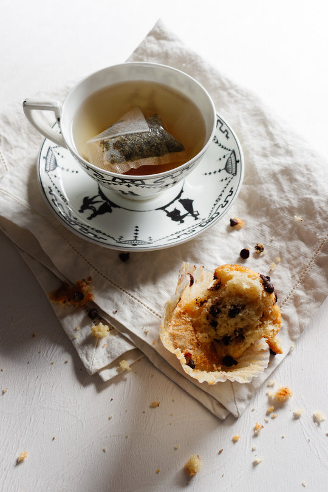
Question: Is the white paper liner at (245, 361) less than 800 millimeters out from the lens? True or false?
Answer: true

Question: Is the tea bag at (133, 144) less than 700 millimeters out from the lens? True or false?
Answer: true

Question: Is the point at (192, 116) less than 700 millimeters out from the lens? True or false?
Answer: true

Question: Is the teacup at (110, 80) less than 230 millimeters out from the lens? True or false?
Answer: false

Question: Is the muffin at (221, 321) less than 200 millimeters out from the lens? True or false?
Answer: false

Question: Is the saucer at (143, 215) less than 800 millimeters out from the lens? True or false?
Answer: true

